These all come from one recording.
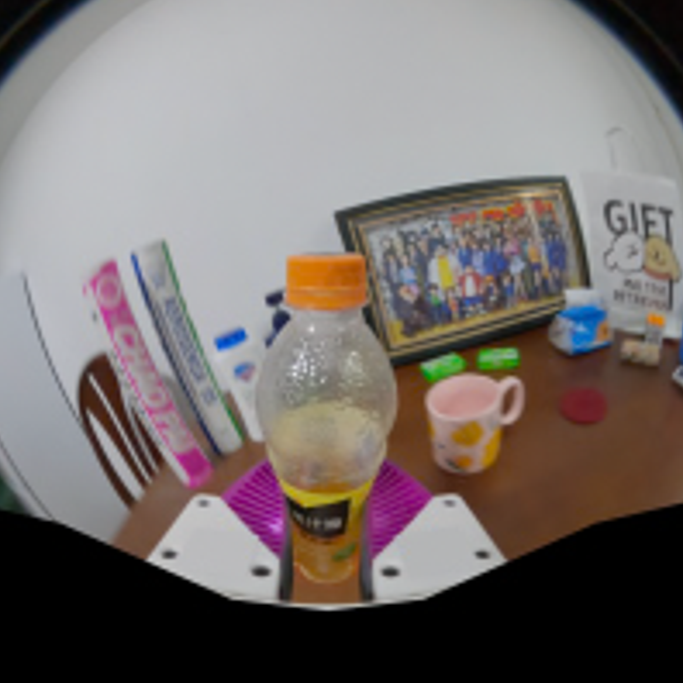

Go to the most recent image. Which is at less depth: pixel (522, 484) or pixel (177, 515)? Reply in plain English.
Between pixel (177, 515) and pixel (522, 484), the nearer to the camera turns out to be pixel (522, 484).
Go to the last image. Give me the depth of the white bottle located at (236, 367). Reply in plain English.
Relative to the camera, the white bottle located at (236, 367) sits at a depth of 0.479 m.
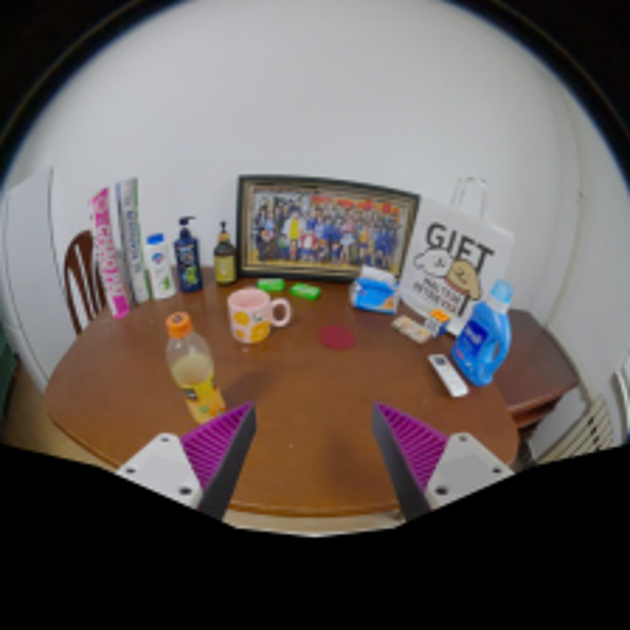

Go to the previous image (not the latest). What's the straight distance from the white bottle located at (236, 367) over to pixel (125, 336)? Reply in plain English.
The Euclidean distance from the white bottle located at (236, 367) to pixel (125, 336) measures 0.192 m.
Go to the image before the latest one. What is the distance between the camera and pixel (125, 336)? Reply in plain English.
Relative to the camera, pixel (125, 336) sits at a depth of 0.350 m.
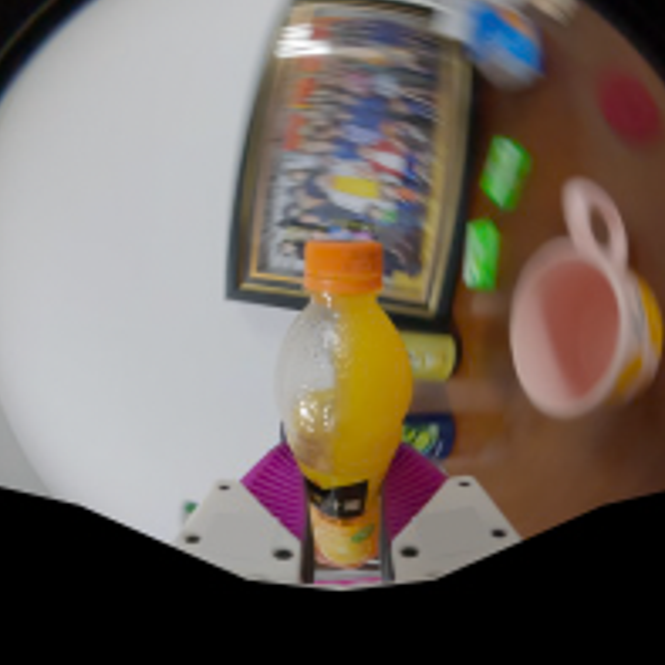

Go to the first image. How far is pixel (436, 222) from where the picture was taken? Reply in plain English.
Relative to the camera, pixel (436, 222) sits at a depth of 0.589 m.
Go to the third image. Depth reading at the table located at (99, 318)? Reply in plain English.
Seen from the camera, the table located at (99, 318) lies at a depth of 0.514 m.
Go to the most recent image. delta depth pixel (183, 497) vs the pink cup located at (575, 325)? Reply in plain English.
The depth of pixel (183, 497) exceeds that of the pink cup located at (575, 325) by 0.547 m.
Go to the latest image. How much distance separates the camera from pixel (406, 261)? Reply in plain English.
Looking through the camera, pixel (406, 261) is about 0.425 m away.
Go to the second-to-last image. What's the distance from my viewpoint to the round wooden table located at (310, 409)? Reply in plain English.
The depth of the round wooden table located at (310, 409) is 0.428 m.
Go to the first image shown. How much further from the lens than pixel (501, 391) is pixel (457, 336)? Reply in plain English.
The depth of pixel (457, 336) exceeds that of pixel (501, 391) by 0.286 m.
